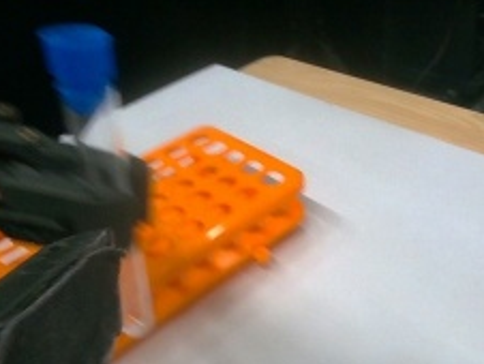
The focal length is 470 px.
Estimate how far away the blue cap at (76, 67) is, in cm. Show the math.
True size ≈ 1.8 cm
Edge pixels: (52, 74), (114, 58)
Size in the image = sqrt((114 - 52)^2 + (74 - 58)^2) = 64 px
Distance from the camera = focal length * true size / size in the image = 470 * 1.8 / 64 = 13.2 cm
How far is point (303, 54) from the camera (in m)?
1.598
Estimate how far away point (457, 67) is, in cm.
154.5
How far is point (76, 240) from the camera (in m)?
0.080
